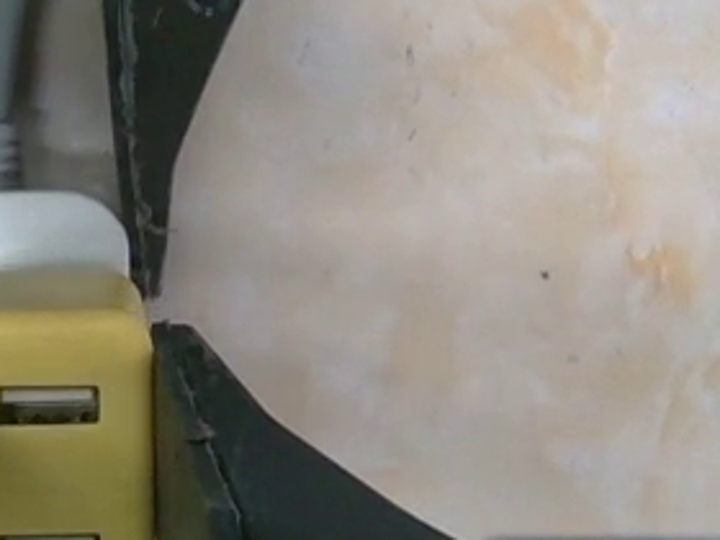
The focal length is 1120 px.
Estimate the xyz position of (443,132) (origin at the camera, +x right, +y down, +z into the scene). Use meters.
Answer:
(0.015, -0.026, 0.216)

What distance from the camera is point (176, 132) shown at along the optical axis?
0.518ft

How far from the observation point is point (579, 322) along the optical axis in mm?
225

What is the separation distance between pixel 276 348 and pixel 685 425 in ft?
0.26

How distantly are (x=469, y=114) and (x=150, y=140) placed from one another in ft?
0.26

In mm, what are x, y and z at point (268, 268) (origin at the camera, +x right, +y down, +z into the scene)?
(-17, 0, 210)

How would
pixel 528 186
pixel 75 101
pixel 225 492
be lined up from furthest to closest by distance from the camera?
pixel 528 186, pixel 75 101, pixel 225 492

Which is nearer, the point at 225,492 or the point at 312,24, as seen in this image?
the point at 225,492

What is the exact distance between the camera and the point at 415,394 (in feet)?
0.72

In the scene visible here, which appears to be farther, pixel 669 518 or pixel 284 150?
pixel 669 518

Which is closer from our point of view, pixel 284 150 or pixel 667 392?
pixel 284 150

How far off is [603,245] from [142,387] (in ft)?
0.39

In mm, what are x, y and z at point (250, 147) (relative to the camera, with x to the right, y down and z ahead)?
(-21, -23, 208)

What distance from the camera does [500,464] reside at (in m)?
0.22

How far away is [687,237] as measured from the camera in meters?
0.23

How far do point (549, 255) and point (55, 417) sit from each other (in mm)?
120

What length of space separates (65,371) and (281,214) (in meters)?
0.09

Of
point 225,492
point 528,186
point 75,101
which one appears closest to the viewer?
point 225,492

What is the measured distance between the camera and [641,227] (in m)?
0.23

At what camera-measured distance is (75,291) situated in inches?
5.51

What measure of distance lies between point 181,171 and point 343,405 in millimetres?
53

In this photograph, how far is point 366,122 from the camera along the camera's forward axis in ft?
0.70

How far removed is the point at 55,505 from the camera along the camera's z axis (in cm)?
12.7
